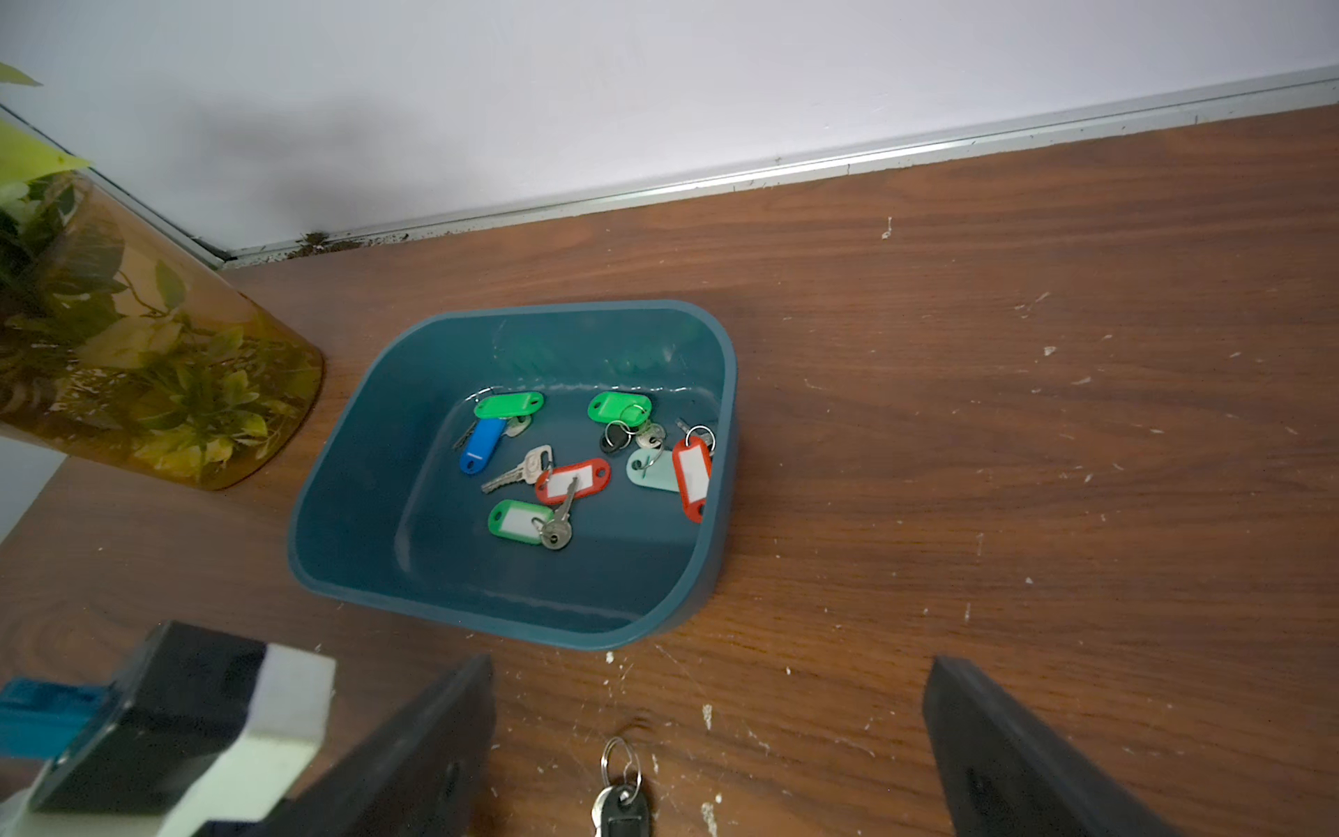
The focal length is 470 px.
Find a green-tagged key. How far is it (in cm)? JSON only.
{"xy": [509, 405], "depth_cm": 34.2}
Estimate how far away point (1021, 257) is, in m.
0.30
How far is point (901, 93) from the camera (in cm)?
33.7
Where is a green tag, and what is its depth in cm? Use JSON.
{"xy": [513, 515], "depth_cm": 30.1}
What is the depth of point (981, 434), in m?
0.25
